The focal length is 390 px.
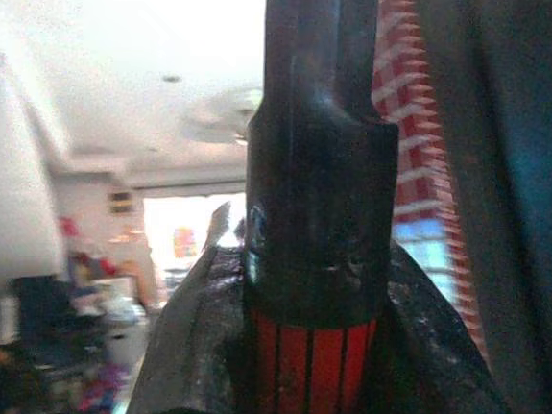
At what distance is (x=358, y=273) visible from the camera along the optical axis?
5.8cm

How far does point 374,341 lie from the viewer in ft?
0.205

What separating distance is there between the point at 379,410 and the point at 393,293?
0.060ft

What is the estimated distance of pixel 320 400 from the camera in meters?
0.061

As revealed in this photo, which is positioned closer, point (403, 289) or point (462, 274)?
point (403, 289)

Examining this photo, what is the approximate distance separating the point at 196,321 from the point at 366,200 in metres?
0.030

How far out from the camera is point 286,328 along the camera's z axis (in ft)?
0.194

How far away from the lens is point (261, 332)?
61 mm

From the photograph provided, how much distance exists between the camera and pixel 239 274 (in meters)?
0.063

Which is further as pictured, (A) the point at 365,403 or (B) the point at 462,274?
(B) the point at 462,274

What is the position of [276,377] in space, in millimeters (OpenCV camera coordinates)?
(0, 27, 61)

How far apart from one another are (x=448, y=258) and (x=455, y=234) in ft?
0.134

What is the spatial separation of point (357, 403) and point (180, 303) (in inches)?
1.28

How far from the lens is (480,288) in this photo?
59.0 centimetres

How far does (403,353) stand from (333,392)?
13 millimetres

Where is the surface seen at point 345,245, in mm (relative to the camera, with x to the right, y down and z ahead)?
(10, 6, 57)

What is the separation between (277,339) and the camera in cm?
6.0

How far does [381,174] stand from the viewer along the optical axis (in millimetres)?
58

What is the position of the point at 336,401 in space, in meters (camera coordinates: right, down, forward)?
(0.010, 0.031, 0.062)

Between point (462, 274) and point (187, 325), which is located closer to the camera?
point (187, 325)
